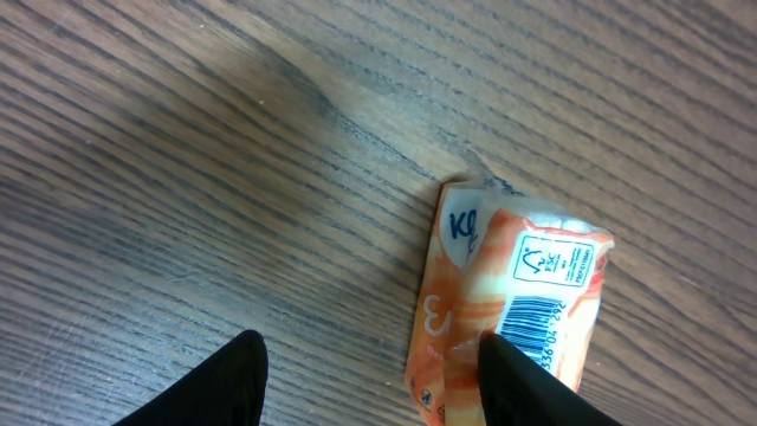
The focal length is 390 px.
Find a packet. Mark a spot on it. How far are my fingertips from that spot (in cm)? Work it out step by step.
Where the fingertips would meet: at (374, 352), depth ≈ 9.5 cm
Packet: at (513, 273), depth ≈ 8.9 cm
Ahead = object depth - fingertip depth = 8.9 - 9.5 = -0.6 cm
Right of the fingertips ≈ 3.3 cm
Down from the fingertips ≈ -2.0 cm
Straight-line distance = √(ahead² + right² + down²) = √((-0.6)² + 3.3² + (-2.0)²) = 3.9 cm
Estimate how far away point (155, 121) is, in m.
0.109
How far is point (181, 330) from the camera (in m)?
0.119
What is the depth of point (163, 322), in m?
0.118
